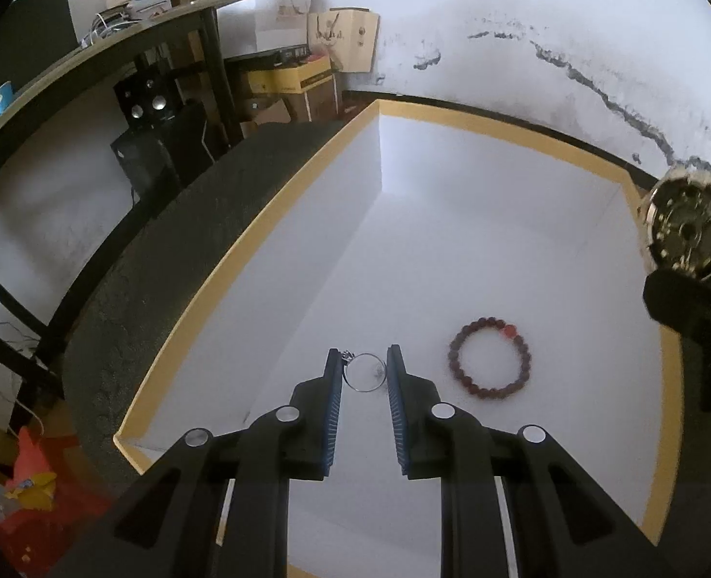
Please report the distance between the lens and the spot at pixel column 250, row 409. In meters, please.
Roughly 0.193 meters from the viewpoint.
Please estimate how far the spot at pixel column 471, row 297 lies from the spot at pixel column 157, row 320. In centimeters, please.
Around 29.3 centimeters.
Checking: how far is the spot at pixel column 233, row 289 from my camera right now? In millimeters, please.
Close to 146 millimeters.
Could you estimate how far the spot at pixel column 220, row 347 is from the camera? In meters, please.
Roughly 0.147 meters from the viewpoint.
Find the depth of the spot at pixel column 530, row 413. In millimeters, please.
The depth is 176 millimeters.
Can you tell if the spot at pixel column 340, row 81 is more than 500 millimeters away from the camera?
Yes.
